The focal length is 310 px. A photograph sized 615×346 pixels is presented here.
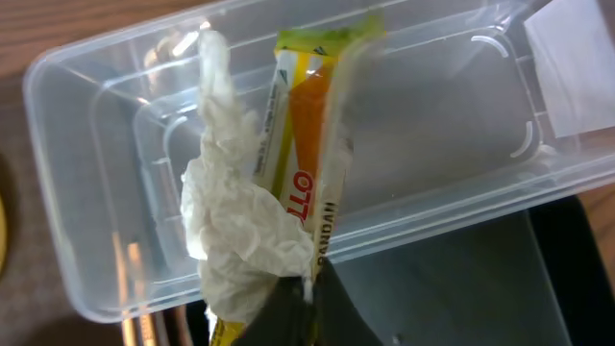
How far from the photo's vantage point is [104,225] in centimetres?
16.8

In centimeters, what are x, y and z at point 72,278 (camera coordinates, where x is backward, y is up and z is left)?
(-14.2, -4.9, 10.7)

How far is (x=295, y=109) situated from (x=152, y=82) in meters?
0.137

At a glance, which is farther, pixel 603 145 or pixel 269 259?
pixel 603 145

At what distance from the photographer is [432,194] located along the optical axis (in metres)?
0.243

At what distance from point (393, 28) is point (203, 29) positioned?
150 millimetres

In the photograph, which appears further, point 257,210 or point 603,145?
point 603,145

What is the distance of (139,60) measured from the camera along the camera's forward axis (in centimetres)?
17.4

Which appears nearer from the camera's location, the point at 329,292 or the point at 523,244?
the point at 329,292

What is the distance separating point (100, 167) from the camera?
0.577 feet

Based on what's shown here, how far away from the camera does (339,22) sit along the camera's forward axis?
0.217 metres

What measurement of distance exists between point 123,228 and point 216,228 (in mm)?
123

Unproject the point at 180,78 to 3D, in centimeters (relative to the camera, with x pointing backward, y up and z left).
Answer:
(-21.7, 6.5, 8.7)

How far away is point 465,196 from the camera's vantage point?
0.796 ft

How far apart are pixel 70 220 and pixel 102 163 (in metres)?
0.040

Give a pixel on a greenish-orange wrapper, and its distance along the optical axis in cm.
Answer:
(303,144), 10.9 cm

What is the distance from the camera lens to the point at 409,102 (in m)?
0.250

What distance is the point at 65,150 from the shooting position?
6.11 inches
